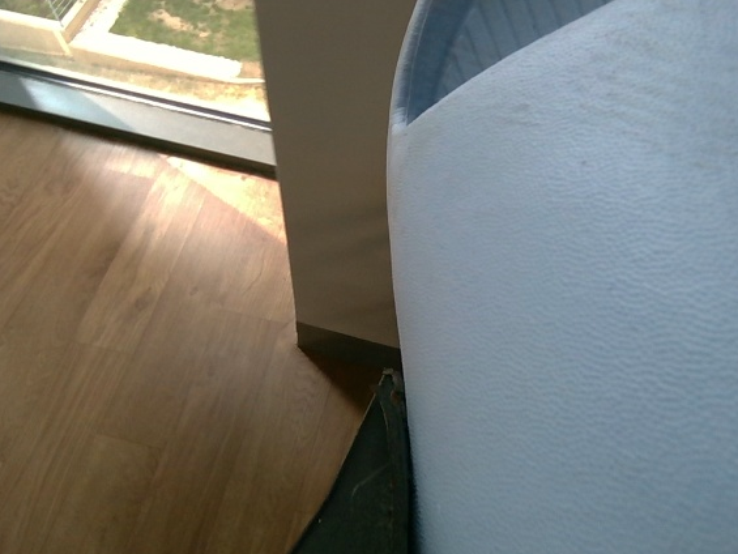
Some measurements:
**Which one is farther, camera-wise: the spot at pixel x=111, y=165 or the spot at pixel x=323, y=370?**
the spot at pixel x=111, y=165

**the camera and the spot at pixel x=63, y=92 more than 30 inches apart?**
yes

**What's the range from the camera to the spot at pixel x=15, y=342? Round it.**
31 inches

